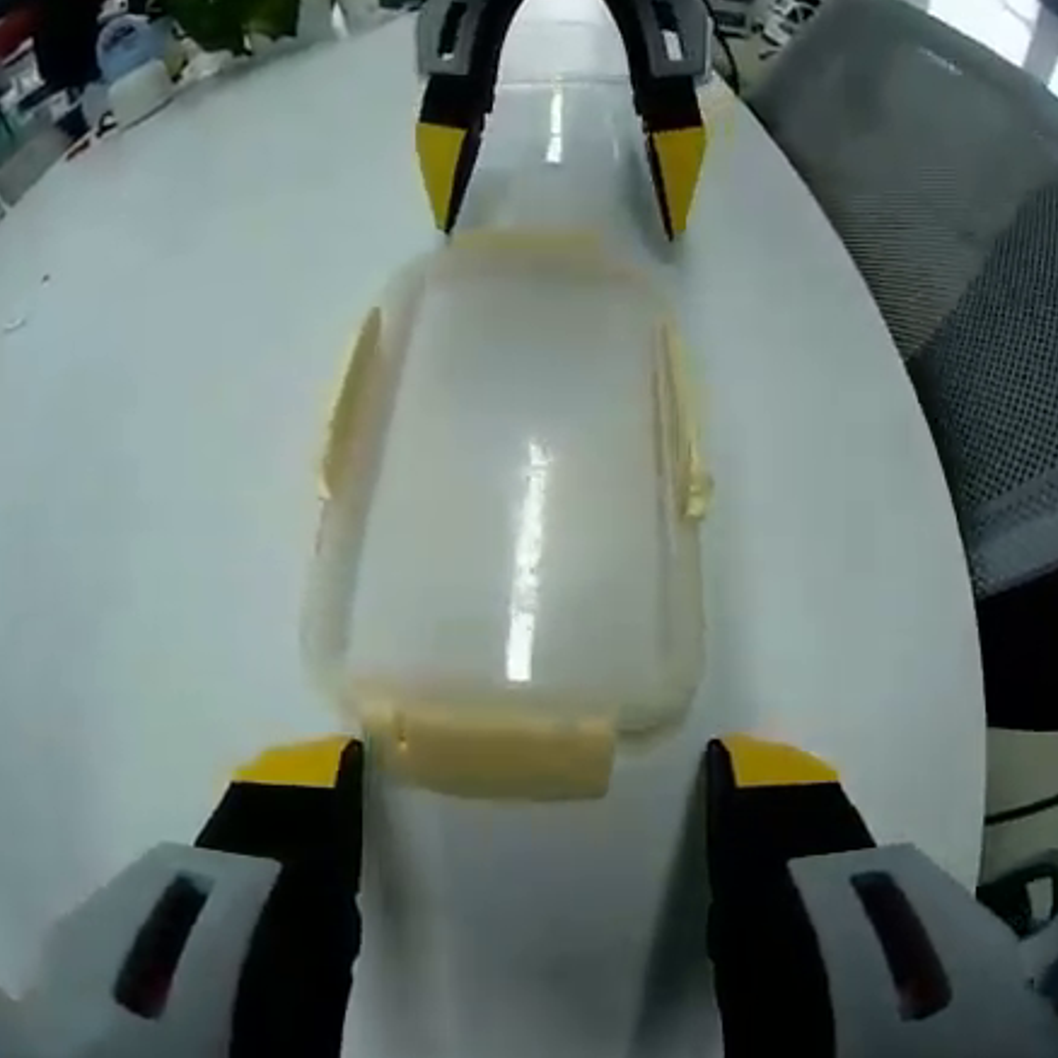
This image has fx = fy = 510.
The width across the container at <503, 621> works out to 118 mm.
